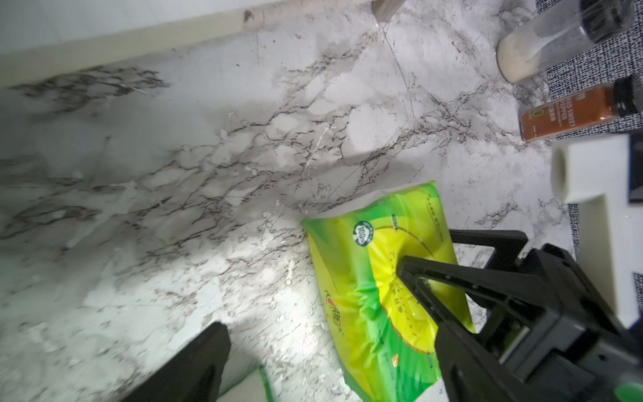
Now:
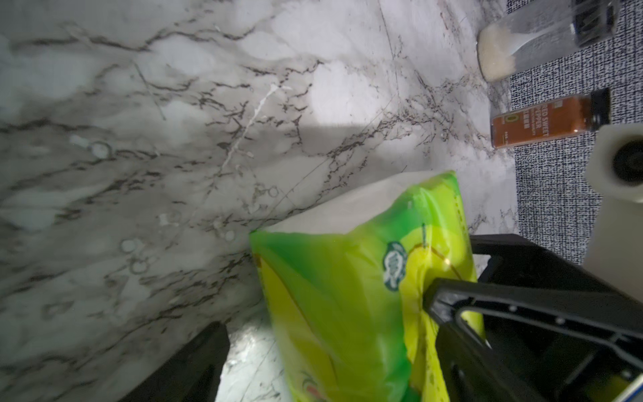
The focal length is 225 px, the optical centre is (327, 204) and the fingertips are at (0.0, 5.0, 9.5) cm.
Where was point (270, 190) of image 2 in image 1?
[326, 187]
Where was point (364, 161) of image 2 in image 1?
[387, 166]
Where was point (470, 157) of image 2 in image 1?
[493, 153]
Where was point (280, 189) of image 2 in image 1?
[332, 186]
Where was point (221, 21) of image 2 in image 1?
[299, 100]
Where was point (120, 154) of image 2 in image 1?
[261, 173]
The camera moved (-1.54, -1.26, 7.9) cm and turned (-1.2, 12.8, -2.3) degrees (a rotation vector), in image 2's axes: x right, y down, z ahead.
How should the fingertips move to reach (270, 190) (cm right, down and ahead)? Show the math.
Match in image 1: (326, 187)
Lens distortion: small
Corrected for the turn = (326, 187) rotated by (1.2, -12.8, 2.3) degrees = (276, 181)
Parallax in y = 181 - 190 = -9 px, too small to triangulate
Depth: about 11.2 cm
Right of the camera = (x - centre x) * depth / focal length = (270 - 327) * 11.2 / 225 = -2.8 cm
Down from the camera = (y - centre y) * depth / focal length = (190 - 204) * 11.2 / 225 = -0.7 cm
Offset = (right, down, depth) - fingertips = (-2.8, -0.7, 11.2) - (0.0, 5.0, 9.5) = (-2.8, -5.7, 1.7) cm
Between the fingers? no
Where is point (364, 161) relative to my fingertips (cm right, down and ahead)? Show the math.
Match in image 1: (387, 166)
Lens distortion: small
Corrected for the turn = (387, 166) rotated by (1.2, -12.8, 2.3) degrees = (337, 164)
Parallax in x = 337 - 364 = -27 px
Pixels from centre = 337 - 327 = 10 px
Depth = (focal length * move right - pixels from centre * move ahead) / parallax = (225 * (-1.54) - 10 * 7.9) / (-27) = (-346.5 - 79) / (-27) = -425.5 / (-27) = 15.8 cm
Right of the camera: about 2.6 cm
Down from the camera: about -2.8 cm
Offset = (right, down, depth) - fingertips = (2.6, -2.8, 15.8) - (0.0, 5.0, 9.5) = (2.6, -7.8, 6.3) cm
Between the fingers? no
